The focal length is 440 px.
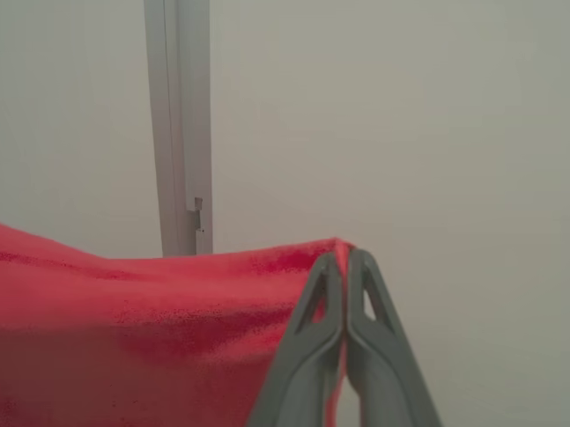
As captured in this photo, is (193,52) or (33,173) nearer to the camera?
(193,52)

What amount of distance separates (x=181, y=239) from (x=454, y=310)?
279 mm

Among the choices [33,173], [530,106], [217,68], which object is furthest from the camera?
[33,173]

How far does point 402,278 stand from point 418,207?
70 mm

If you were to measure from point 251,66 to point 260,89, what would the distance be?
0.064 feet

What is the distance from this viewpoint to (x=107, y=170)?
0.46 metres

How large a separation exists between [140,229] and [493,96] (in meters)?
0.36

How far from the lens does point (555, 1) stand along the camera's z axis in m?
0.29

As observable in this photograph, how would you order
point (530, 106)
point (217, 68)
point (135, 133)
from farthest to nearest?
point (135, 133) > point (217, 68) > point (530, 106)

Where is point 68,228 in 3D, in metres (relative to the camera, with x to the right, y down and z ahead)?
(-0.232, 0.017, 0.495)

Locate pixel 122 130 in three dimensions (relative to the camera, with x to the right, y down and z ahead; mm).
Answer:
(-156, -79, 440)

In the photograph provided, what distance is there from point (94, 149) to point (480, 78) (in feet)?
1.20

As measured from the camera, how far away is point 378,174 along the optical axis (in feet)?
1.20

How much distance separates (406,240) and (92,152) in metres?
0.32

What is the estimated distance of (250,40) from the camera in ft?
1.20

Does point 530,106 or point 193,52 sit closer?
point 530,106

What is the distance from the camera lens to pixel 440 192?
0.35 meters

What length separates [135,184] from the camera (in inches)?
17.91

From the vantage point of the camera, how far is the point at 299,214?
0.40 metres

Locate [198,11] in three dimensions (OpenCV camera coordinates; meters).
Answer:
(-0.072, -0.169, 0.377)

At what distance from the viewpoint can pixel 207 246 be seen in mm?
447

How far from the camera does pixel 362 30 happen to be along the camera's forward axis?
33.4 cm

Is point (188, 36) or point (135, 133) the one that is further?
point (135, 133)
